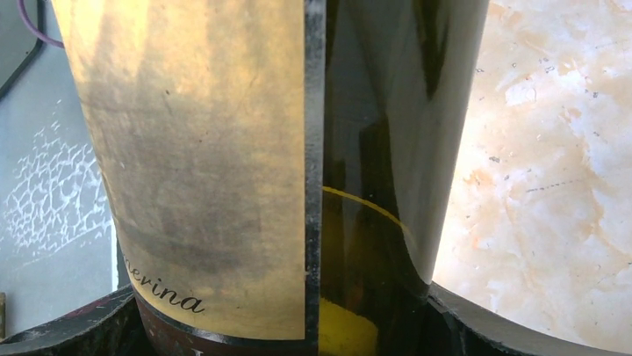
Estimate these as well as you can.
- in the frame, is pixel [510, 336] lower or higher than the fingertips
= lower
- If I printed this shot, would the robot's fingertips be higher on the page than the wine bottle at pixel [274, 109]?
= no
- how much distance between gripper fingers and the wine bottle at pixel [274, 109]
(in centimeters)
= 10.2
